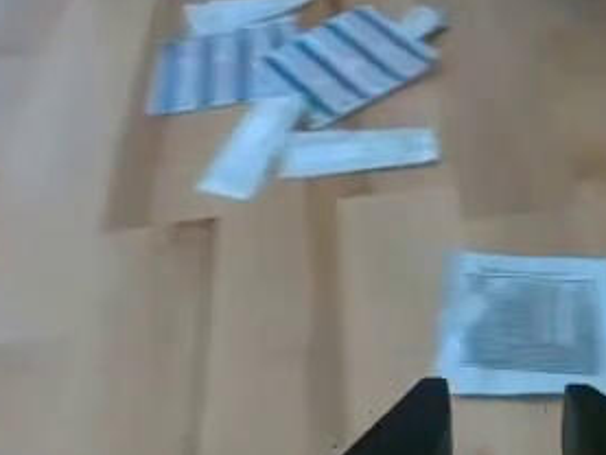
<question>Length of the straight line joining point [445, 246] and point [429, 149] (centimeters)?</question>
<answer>They're about 4.9 cm apart.</answer>
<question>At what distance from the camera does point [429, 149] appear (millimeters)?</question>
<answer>Somewhere near 270 mm.</answer>
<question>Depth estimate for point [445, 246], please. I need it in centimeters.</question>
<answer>It's 23.6 cm away.</answer>
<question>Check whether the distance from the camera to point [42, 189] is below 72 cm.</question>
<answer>yes</answer>
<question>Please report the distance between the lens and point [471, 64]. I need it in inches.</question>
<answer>Somewhere near 11.9 in.</answer>
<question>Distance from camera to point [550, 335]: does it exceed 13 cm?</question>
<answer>yes</answer>
